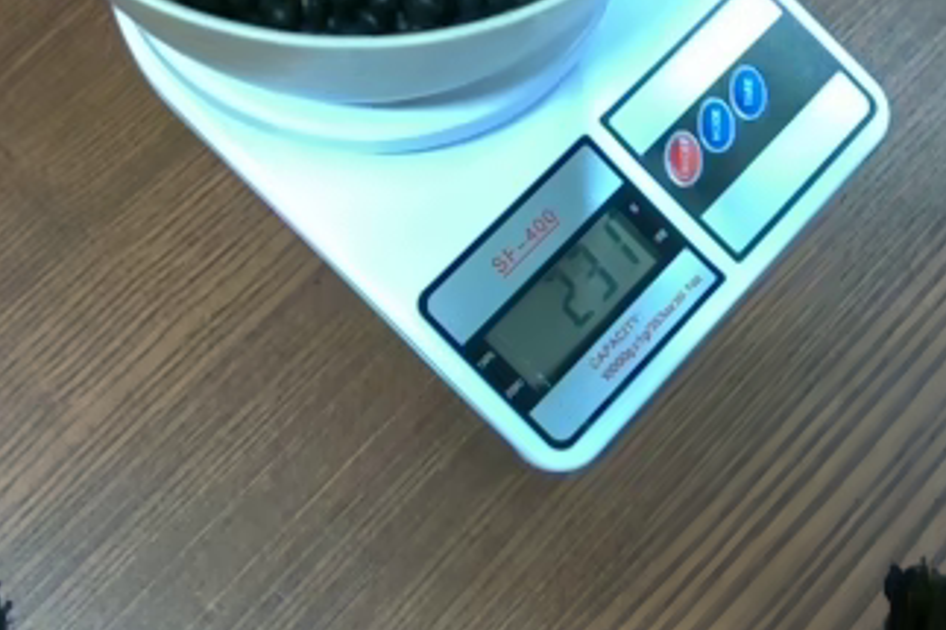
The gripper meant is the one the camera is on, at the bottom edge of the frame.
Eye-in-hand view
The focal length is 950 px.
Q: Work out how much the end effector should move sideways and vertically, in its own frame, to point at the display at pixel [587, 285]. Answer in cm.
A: right: 3.2 / down: 4.3
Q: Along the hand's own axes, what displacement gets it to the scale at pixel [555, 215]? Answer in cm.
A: right: 2.4 / down: 2.6 / forward: 16.9
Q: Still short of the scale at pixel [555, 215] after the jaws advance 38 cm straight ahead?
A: no
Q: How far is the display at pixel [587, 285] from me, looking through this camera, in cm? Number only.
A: 25.7
